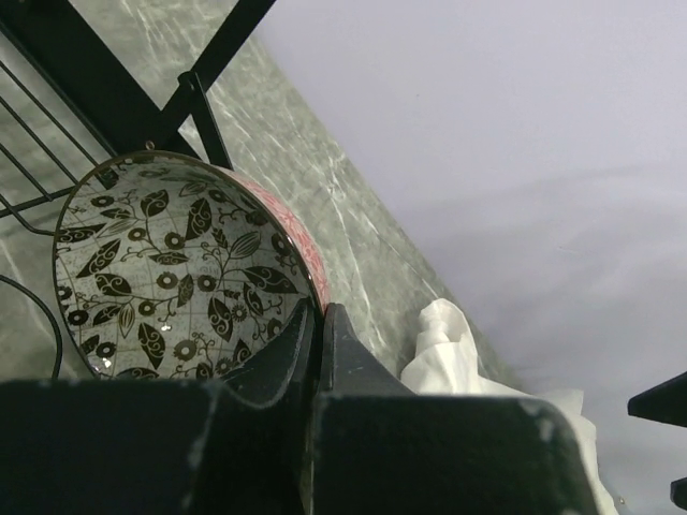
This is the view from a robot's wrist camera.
Measure the straight-line distance from the point at (118,293) to the point at (246,439). Report lengths in centimeters.
16.3
The point at (560,397) farther than the point at (386,354) by (centimeters)?
11.1
Which is closer to where the photo was taken from, the point at (346,97) or the point at (246,439)?
point at (246,439)
Relative to the camera, is the point at (118,293) nearer than the point at (617,96)? Answer yes or no.
Yes.
